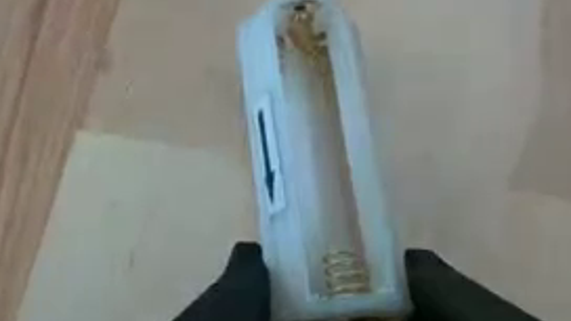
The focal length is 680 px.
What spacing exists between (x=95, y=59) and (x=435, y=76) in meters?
0.06

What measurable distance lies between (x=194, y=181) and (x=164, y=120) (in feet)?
0.04

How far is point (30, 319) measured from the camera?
10.8 cm

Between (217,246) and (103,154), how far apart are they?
0.087ft

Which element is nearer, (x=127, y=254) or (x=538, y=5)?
(x=127, y=254)

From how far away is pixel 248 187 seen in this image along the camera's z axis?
11.8cm

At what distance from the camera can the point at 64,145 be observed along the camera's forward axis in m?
0.12

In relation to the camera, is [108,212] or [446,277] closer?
[446,277]

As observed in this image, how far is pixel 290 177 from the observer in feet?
0.34

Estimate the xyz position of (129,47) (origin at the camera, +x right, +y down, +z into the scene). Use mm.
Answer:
(-30, -21, 128)

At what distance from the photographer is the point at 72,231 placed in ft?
0.38

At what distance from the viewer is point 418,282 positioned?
9.6cm

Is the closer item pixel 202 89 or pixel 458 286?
pixel 458 286

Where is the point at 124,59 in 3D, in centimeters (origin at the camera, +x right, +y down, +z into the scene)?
(-3.0, -1.9, 12.7)

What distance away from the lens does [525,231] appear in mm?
117

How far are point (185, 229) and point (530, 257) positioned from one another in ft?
0.19

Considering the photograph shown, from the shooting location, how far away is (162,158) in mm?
120
